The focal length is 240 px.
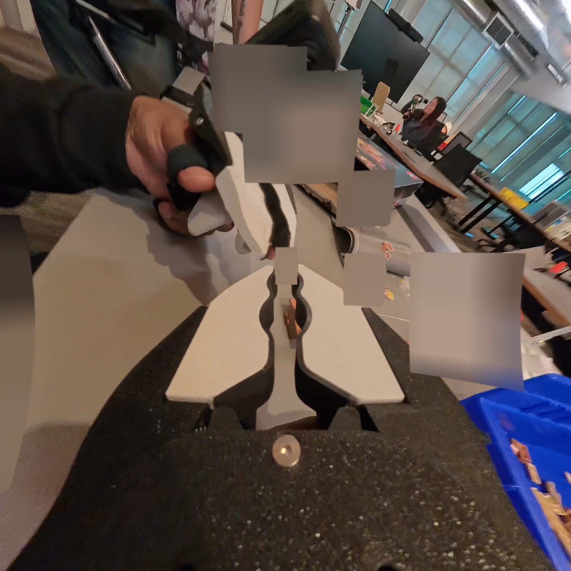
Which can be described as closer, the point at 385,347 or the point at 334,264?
the point at 385,347

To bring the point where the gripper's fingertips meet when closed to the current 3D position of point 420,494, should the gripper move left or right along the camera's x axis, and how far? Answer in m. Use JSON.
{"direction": "right", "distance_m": 0.025}

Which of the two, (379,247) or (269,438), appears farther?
(379,247)

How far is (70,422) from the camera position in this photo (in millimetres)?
129

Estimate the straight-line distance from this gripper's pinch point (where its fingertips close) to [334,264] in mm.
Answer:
209

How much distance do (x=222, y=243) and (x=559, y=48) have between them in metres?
7.145

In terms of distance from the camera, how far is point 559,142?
4.872 meters

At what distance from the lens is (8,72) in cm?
19.7

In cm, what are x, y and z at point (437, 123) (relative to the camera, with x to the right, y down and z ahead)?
(232.7, -248.2, 367.1)

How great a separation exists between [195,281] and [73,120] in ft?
0.527

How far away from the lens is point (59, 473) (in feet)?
0.383

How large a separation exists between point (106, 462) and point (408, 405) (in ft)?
0.234

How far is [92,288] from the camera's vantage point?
0.177 metres

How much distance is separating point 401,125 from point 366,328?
4.282m

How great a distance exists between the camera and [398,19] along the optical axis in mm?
3813

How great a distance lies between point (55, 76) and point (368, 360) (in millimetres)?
322

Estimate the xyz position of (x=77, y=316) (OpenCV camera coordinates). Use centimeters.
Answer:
(-14.0, 2.1, 16.1)

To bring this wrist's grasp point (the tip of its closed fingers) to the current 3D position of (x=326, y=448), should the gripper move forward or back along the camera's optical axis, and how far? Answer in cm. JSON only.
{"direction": "back", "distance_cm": 9.4}

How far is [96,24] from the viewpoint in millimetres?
401

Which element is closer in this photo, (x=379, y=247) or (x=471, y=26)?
(x=379, y=247)

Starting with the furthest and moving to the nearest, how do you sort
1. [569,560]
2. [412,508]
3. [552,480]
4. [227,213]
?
1. [552,480]
2. [569,560]
3. [227,213]
4. [412,508]

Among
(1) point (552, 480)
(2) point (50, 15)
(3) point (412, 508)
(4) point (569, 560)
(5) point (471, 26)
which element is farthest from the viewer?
(5) point (471, 26)

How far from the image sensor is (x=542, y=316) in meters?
1.357

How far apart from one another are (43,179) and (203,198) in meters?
0.173

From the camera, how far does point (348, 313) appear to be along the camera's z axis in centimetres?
9.3

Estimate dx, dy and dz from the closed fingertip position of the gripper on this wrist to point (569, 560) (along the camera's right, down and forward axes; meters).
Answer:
(0.242, 0.243, 0.060)

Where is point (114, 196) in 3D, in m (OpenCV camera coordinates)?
(-0.172, -0.089, 0.241)
